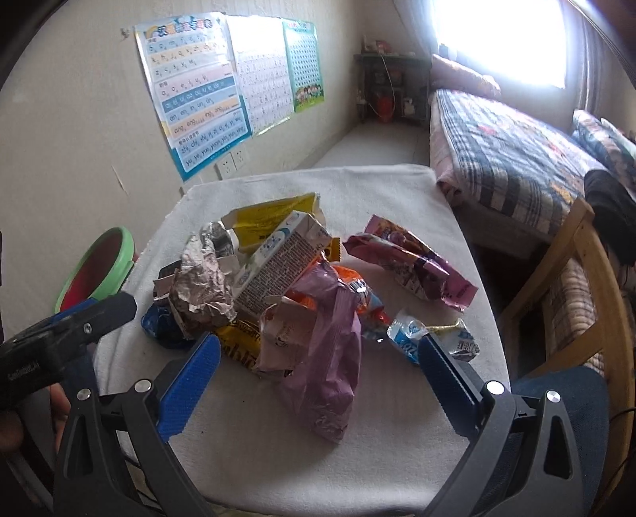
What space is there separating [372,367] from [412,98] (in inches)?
98.61

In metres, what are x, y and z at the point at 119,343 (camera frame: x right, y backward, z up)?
(-0.281, -0.247, -0.107)

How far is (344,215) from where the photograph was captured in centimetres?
36.9

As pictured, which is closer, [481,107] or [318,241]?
[318,241]

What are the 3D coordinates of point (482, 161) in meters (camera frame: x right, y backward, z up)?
(0.319, -0.365, 0.207)

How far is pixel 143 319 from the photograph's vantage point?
247 mm

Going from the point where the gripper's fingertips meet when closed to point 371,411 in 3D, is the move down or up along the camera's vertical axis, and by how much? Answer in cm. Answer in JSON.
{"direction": "down", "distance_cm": 9.0}

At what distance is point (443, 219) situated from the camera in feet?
1.119

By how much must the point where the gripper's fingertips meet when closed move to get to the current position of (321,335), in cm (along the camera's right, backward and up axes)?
(0.1, -1.5, -0.4)

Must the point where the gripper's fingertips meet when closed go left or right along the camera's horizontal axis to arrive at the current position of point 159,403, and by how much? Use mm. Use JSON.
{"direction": "left", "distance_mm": 53}

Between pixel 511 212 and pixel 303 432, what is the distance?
19.02 inches

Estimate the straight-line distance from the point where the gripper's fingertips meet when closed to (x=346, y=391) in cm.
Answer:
5.2

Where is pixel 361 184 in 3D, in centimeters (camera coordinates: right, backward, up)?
(7.7, -42.1, 15.0)

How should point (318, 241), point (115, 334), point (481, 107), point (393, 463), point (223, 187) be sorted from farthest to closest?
point (481, 107)
point (223, 187)
point (115, 334)
point (318, 241)
point (393, 463)

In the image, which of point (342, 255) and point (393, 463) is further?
point (342, 255)

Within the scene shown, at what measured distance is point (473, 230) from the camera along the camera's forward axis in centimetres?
42.9

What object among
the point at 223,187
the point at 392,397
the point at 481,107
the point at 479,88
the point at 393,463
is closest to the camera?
the point at 393,463

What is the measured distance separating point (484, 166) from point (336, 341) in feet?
1.425

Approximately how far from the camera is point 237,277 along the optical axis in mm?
256

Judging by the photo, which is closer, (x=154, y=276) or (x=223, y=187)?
(x=154, y=276)

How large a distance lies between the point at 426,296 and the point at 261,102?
106.9 centimetres

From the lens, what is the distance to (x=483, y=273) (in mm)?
502

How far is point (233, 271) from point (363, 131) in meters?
2.060

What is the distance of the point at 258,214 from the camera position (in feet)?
1.003

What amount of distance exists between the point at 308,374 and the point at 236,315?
116 millimetres

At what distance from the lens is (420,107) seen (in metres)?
1.817

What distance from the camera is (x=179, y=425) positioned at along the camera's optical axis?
0.205ft
